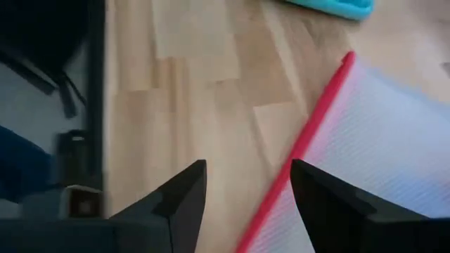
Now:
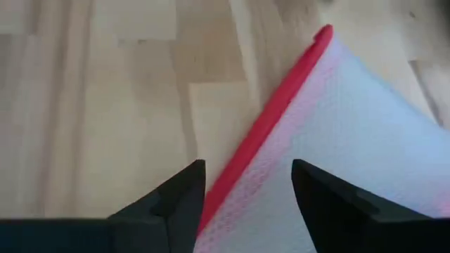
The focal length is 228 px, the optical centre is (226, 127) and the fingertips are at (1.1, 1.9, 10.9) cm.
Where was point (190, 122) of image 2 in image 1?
[257, 134]
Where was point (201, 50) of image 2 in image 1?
[259, 81]
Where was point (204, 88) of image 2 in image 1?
[264, 109]
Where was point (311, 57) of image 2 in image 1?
[340, 76]
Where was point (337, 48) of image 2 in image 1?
[361, 67]
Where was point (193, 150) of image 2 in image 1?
[261, 153]
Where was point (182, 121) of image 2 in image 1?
[252, 133]
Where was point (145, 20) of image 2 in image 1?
[219, 67]
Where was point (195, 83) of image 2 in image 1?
[258, 106]
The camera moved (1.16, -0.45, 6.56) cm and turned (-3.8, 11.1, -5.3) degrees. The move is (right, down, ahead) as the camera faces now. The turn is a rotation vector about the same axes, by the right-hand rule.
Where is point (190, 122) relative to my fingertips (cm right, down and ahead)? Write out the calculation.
Same point in image 1: (257, 134)
Lens distortion: small
Without the rotation = (257, 134) rotated by (3.8, -11.1, 5.3) degrees = (213, 120)
Disparity in x = 213 - 190 = 23 px
Pixels from centre = 213 - 226 = -13 px
Depth = (focal length * move right - pixels from centre * move ahead) / disparity = (228 * 1.16 - (-13) * 6.56) / 23 = (264.48 - (-85.28)) / 23 = 349.76 / 23 = 15.2 cm
Right of the camera = (x - centre x) * depth / focal length = (190 - 226) * 15.2 / 228 = -2.4 cm
Down from the camera = (y - centre y) * depth / focal length = (122 - 127) * 15.2 / 228 = -0.3 cm
Offset = (right, down, depth) - fingertips = (-2.4, -0.3, 15.2) - (1.1, 1.9, 10.9) = (-3.5, -2.2, 4.3) cm
Between the fingers? no
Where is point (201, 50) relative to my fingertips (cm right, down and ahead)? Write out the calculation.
Same point in image 1: (259, 81)
Lens distortion: small
Without the rotation = (259, 81) rotated by (3.8, -11.1, 5.3) degrees = (220, 67)
Disparity in x = 220 - 201 = 19 px
Pixels from centre = 220 - 226 = -6 px
Depth = (focal length * move right - pixels from centre * move ahead) / disparity = (228 * 1.16 - (-6) * 6.56) / 19 = (264.48 - (-39.36)) / 19 = 303.84 / 19 = 16.0 cm
Right of the camera = (x - centre x) * depth / focal length = (201 - 226) * 16.0 / 228 = -1.8 cm
Down from the camera = (y - centre y) * depth / focal length = (50 - 127) * 16.0 / 228 = -5.4 cm
Offset = (right, down, depth) - fingertips = (-1.8, -5.4, 16.0) - (1.1, 1.9, 10.9) = (-2.9, -7.3, 5.1) cm
Between the fingers? no
